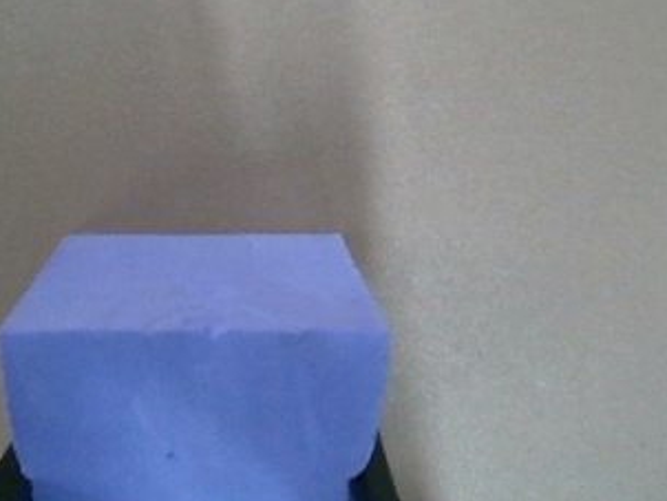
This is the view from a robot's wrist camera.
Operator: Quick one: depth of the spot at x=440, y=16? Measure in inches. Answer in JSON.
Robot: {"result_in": 7.1}
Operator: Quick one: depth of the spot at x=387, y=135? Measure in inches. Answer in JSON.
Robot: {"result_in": 7.3}
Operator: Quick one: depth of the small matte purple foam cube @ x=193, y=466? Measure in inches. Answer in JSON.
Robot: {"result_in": 5.2}
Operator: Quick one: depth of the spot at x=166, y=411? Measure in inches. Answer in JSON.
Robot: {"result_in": 5.1}
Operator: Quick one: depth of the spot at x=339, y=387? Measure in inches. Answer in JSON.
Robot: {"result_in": 5.2}
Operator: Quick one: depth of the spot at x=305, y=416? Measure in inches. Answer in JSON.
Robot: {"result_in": 5.2}
